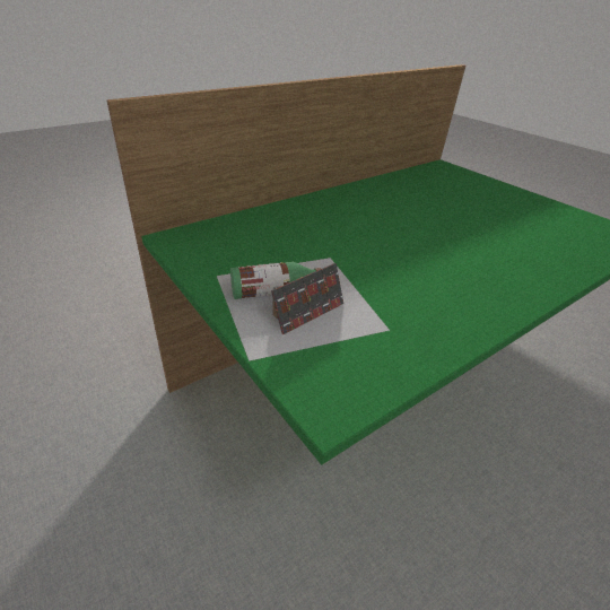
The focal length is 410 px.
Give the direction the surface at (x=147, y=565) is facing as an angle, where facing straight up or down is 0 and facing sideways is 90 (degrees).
0°

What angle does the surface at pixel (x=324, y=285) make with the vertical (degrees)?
24°

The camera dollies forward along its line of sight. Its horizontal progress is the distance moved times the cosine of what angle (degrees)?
38°

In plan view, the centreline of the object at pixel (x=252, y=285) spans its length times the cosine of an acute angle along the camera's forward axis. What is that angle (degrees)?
71°

